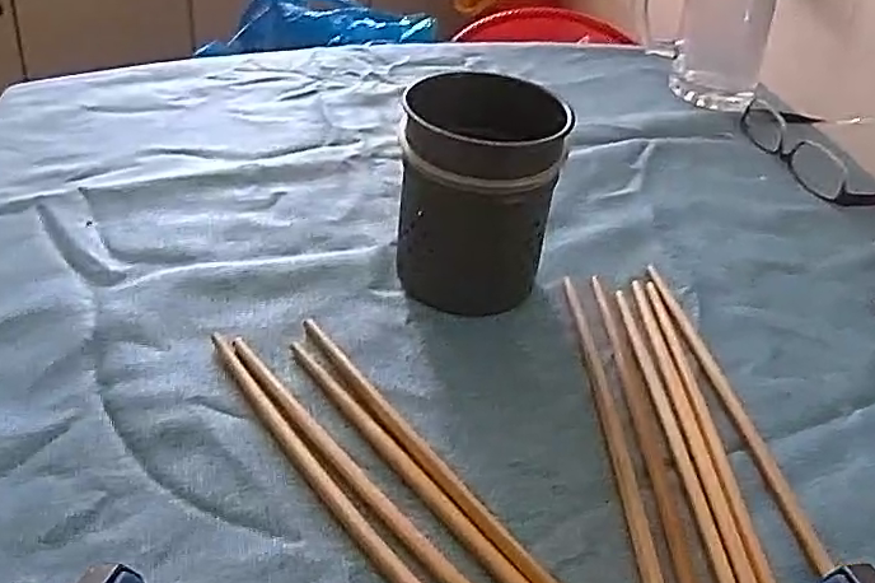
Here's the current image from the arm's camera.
In the photo, the blue plastic bag seen at [289, 14] appears, relative to the dark cylindrical holder seen at [487, 169], more to the left.
Sliding the dark cylindrical holder seen at [487, 169] over to the blue plastic bag seen at [289, 14] would move it in the image in this vertical direction: up.
the depth move for the dark cylindrical holder seen at [487, 169] to reach the blue plastic bag seen at [289, 14], relative to the camera, is farther
